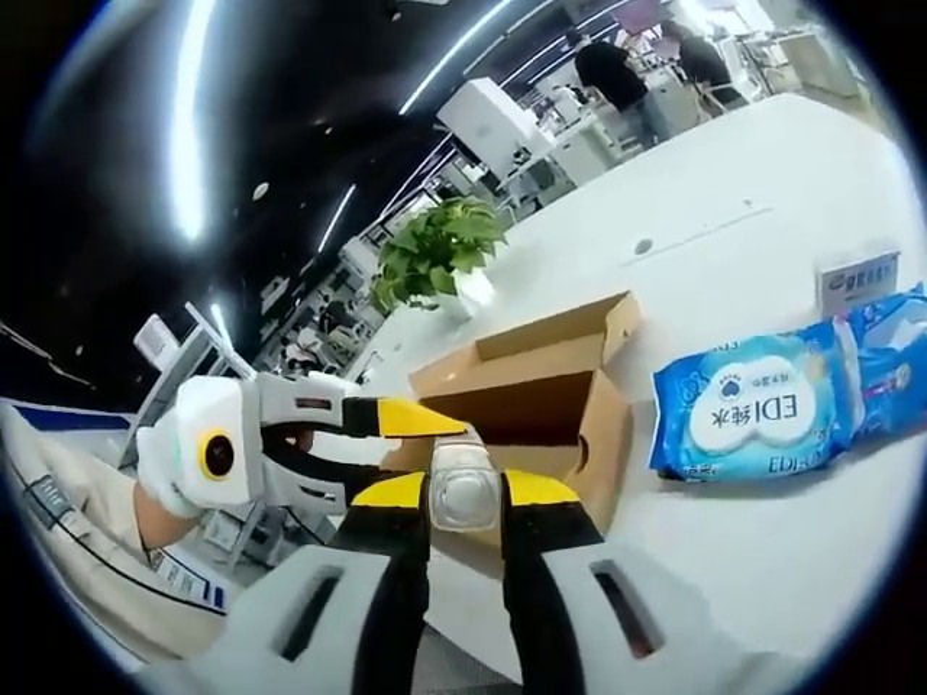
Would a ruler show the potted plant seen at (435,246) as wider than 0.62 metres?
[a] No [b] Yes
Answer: [a] No
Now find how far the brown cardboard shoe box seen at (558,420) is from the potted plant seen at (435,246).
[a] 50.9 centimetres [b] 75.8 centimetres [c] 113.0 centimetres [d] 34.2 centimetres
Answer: [a] 50.9 centimetres
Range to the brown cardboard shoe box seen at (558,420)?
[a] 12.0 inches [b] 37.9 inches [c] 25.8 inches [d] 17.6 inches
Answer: [a] 12.0 inches
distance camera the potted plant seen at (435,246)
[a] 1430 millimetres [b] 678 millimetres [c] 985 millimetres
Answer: [b] 678 millimetres
